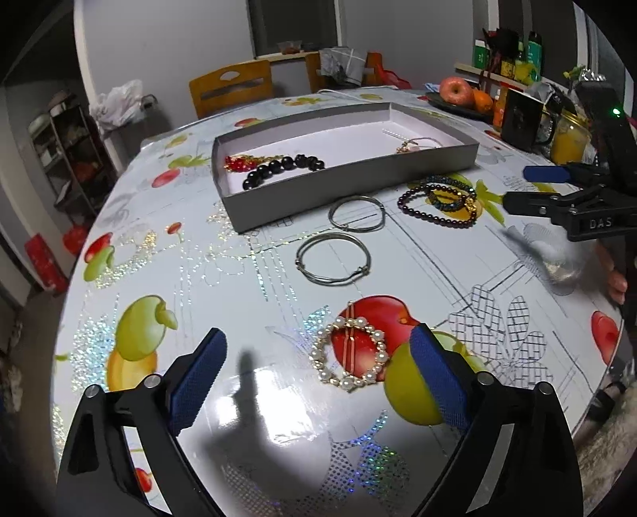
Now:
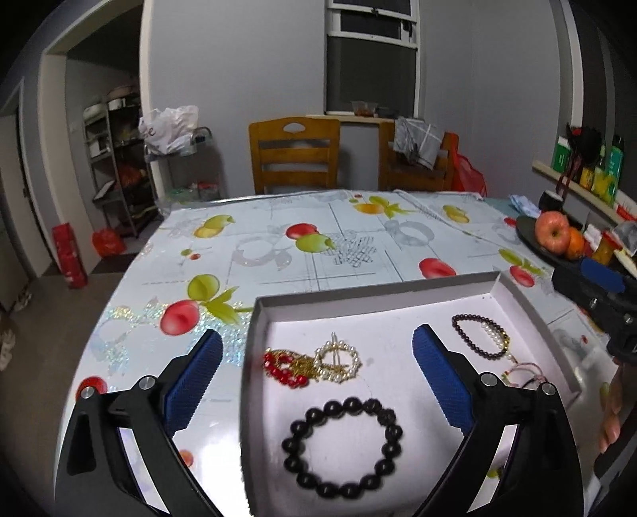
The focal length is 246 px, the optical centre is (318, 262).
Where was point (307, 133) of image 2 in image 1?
[242, 77]
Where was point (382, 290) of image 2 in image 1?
[300, 116]
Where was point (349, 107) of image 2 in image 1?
[277, 49]
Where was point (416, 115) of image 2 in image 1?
[340, 44]
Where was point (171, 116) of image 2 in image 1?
[119, 93]
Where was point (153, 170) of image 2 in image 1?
[108, 148]
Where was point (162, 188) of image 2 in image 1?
[119, 161]
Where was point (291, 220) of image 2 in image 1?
[237, 120]
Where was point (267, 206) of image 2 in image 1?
[217, 120]
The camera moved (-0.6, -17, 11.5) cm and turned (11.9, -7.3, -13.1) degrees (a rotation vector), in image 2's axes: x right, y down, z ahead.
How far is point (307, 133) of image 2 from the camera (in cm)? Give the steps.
Match in image 1: (242, 77)
Lens distortion: too large to triangulate
Depth by eye ≈ 100.1 cm
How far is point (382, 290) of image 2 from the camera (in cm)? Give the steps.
Match in image 1: (300, 116)
Lens distortion: too large to triangulate
Depth by eye ≈ 23.7 cm
